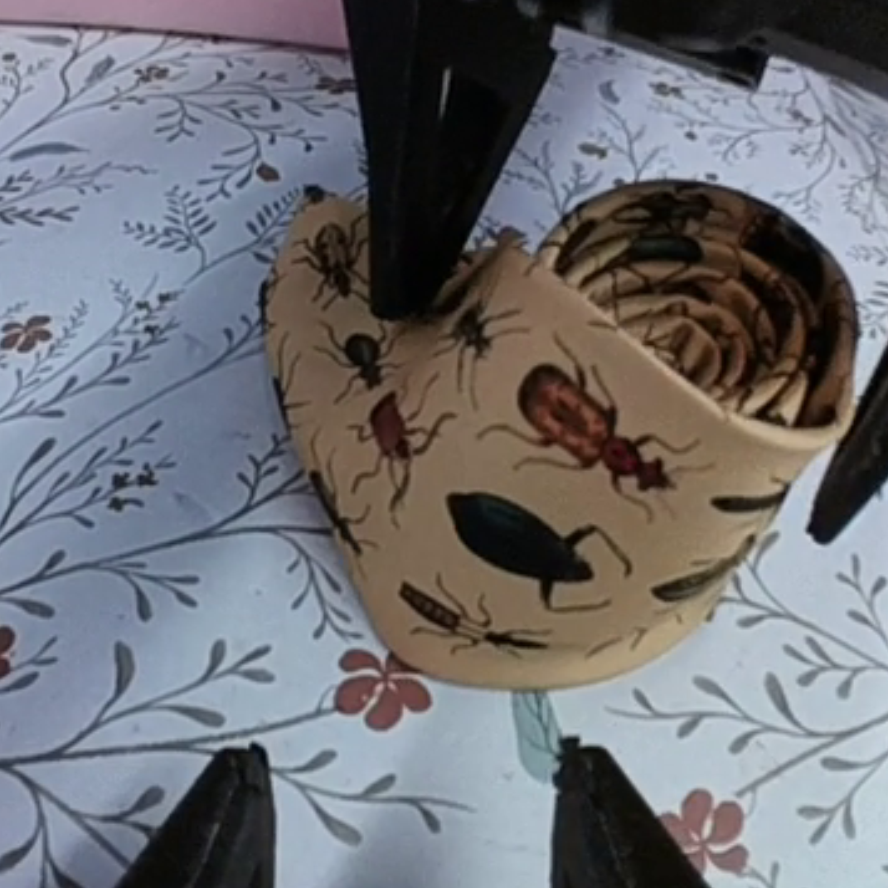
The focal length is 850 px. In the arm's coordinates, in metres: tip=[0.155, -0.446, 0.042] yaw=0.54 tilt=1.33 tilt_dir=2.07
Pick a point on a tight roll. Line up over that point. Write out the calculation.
Tight roll: pixel (580, 441)
Going straight down, the gripper lands at: (377, 863)
Error right in the image: about 0.021 m
Error up in the image: about 0.042 m
Image right, in the arm's axes = (cos(yaw), sin(yaw)) = (cos(0.54), sin(0.54)) = (0.858, 0.514)
Image up, in the arm's axes = (-sin(yaw), cos(yaw)) = (-0.514, 0.858)
Move = error right * image right + error up * image up = 0.021 * (0.858, 0.514) + 0.042 * (-0.514, 0.858) = (-0.004, 0.047) m
New position = tip + move = (0.155, -0.446) + (-0.004, 0.047) = (0.151, -0.399) m
Distance to move = sqrt((-0.004)^2 + 0.047^2) = 0.047 m
Lined up before the move (within 0.02 m)? 0.047 >= 0.02, so no
